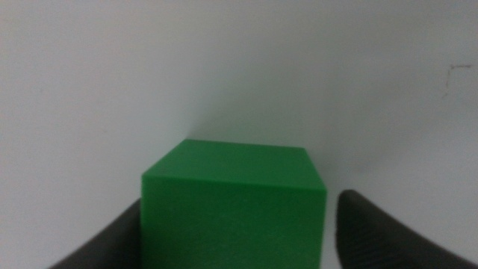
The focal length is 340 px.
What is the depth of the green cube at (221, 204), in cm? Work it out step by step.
Real span ≈ 5.4 cm
Opposite edges: (141, 204), (325, 204)
Span in pixels = 325 - 141 = 184 px
Depth = focal length · real span / span in pixels = 340 · 5.4 / 184 = 10.0 cm
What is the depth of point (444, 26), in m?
0.143
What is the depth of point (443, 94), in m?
0.147
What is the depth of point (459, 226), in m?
0.152
